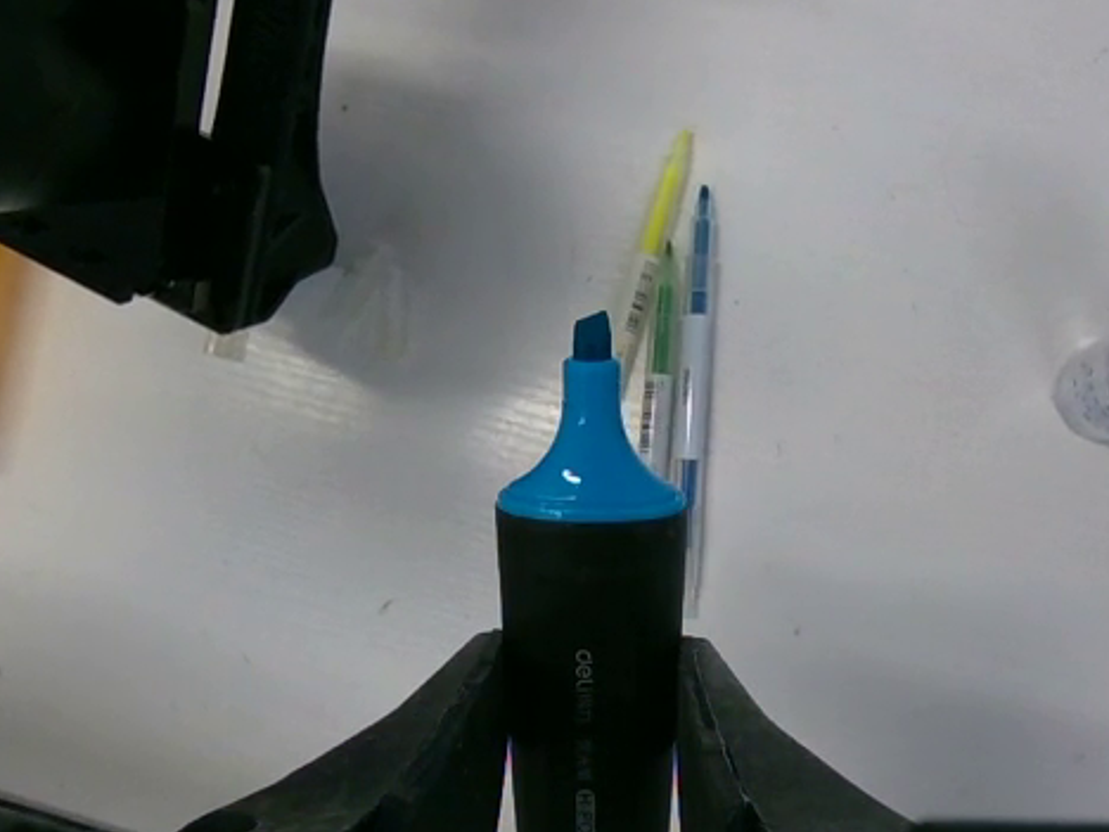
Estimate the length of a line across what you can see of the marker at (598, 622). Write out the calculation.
Physical span ≈ 2.6 cm
Edge pixels: (503, 622), (681, 622)
Apparent span = 681 − 503 = 178 px
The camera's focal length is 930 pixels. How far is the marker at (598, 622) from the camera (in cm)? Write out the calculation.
Distance = focal length × physical span / apparent span = 930 × 2.6 / 178 = 13.6 cm
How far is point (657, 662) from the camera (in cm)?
13.7
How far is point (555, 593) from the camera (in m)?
0.130
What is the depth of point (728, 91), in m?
0.314
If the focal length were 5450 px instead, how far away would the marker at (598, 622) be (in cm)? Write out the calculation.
Distance = focal length × physical span / apparent span = 5450 × 2.6 / 178 = 79.6 cm
